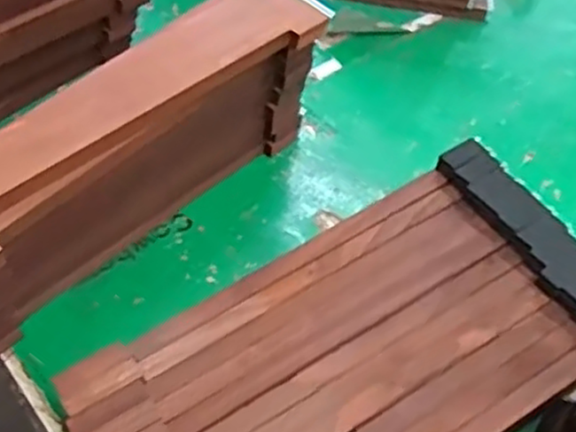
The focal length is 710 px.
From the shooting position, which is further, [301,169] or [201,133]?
[301,169]

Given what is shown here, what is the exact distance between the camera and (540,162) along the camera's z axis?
2.201 ft

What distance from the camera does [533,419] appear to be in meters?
0.506

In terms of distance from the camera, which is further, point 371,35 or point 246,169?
point 371,35

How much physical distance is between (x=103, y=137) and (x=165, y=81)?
6.0cm

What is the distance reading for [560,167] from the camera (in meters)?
0.673

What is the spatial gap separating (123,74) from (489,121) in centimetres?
37.1

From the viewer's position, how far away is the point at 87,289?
20.83 inches

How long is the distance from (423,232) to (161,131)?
0.641 feet

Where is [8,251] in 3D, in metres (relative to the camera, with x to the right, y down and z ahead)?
(-0.175, 0.022, 0.423)

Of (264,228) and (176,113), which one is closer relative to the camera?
(176,113)

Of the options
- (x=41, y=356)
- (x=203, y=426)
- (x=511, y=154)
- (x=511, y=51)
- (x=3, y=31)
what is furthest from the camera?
(x=511, y=51)

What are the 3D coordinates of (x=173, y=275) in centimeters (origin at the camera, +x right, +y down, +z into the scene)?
(-9.0, 4.6, 54.4)

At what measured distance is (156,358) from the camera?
44.5 centimetres

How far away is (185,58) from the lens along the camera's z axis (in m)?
0.491

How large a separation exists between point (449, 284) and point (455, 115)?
25.7cm

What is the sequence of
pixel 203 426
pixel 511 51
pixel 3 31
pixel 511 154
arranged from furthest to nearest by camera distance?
pixel 511 51 > pixel 511 154 > pixel 3 31 > pixel 203 426

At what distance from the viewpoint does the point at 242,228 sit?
587 mm

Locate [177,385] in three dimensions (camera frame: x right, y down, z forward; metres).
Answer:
(-0.069, 0.107, 0.436)

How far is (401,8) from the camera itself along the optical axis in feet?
2.645

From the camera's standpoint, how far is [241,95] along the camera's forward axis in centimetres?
54.4

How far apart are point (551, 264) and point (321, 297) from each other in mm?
146

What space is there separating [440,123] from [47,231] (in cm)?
39.8
